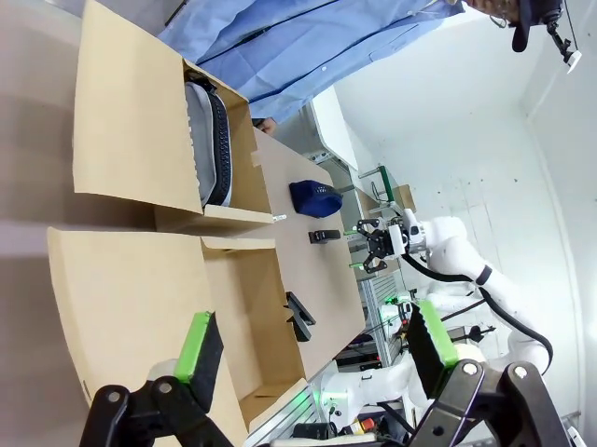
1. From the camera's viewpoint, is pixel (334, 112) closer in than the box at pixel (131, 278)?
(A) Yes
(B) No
B
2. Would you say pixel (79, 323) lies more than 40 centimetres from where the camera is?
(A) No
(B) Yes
A
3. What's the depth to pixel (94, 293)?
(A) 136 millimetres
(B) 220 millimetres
B
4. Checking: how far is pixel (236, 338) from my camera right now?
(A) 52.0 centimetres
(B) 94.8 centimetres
A
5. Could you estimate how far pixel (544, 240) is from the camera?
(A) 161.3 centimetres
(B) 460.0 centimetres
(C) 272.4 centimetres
C
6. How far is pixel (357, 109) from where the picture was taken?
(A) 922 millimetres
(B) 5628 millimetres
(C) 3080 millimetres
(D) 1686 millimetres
C
